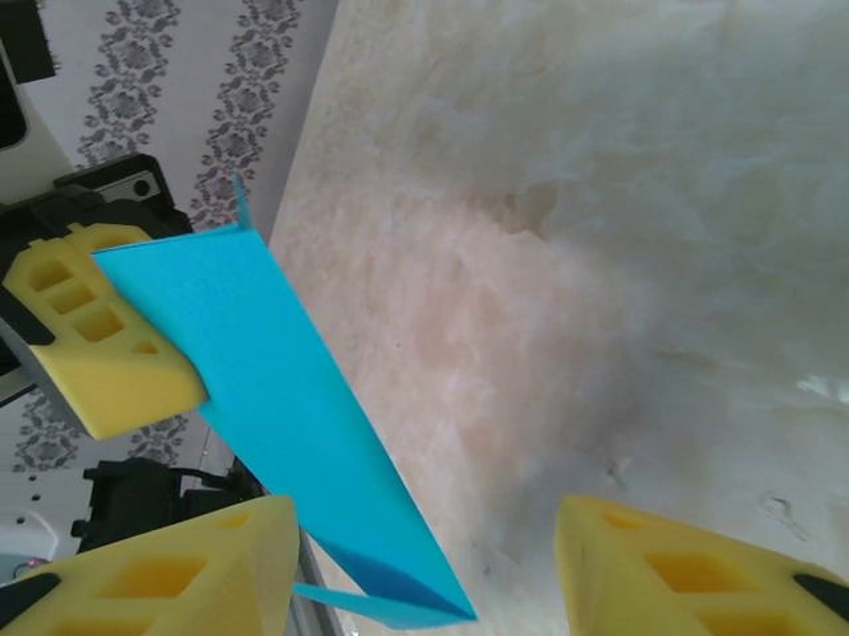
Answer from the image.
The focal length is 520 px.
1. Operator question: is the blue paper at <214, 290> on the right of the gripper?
no
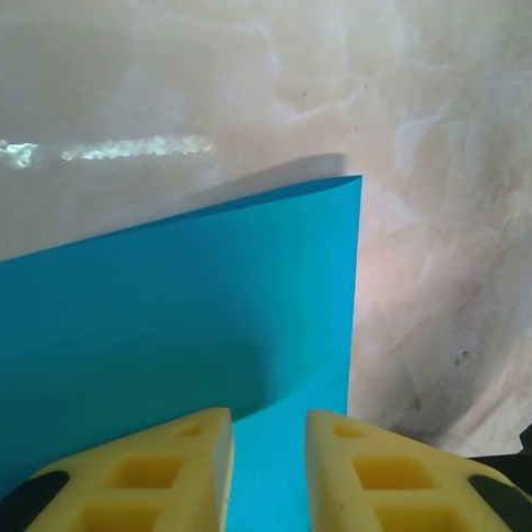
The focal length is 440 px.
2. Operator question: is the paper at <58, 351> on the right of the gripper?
no
